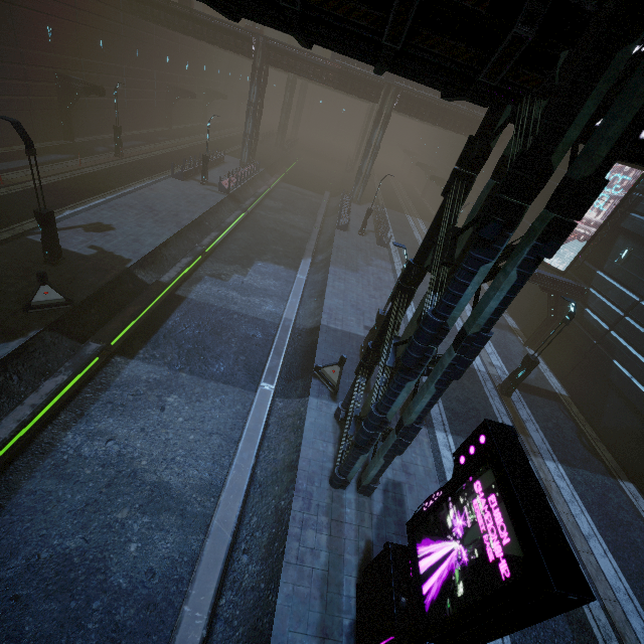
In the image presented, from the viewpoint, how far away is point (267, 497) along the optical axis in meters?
10.0

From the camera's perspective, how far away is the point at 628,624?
9.29 meters

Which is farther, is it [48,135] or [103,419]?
[48,135]

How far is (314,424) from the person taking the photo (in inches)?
462

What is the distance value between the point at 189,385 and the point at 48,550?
5.98m

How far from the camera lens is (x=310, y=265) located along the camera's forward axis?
2419 cm

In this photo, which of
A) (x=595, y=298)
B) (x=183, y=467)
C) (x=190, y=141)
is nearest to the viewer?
(x=183, y=467)

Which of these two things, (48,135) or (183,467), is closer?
(183,467)

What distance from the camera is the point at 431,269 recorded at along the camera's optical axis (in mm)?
7098

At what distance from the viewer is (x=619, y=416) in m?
15.5

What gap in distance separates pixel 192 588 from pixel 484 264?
9.48 metres

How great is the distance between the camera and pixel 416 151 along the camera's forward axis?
72625 mm

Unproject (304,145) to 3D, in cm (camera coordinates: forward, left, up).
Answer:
(6506, 356, 3568)

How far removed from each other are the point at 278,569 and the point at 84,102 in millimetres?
38601

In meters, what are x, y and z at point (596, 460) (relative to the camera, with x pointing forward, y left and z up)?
(14.56, -12.40, -6.26)

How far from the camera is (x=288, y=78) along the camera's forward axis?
48.8 metres

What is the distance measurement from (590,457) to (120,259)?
79.9 ft

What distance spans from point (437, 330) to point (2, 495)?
38.4 feet

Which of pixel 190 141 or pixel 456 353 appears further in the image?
pixel 190 141

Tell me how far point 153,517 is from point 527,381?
1886cm

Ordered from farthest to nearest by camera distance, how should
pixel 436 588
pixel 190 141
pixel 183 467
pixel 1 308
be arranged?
pixel 190 141
pixel 1 308
pixel 183 467
pixel 436 588

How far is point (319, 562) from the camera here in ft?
27.3

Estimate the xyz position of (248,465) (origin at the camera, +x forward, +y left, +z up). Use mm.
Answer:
(10195, 2342, -4540)
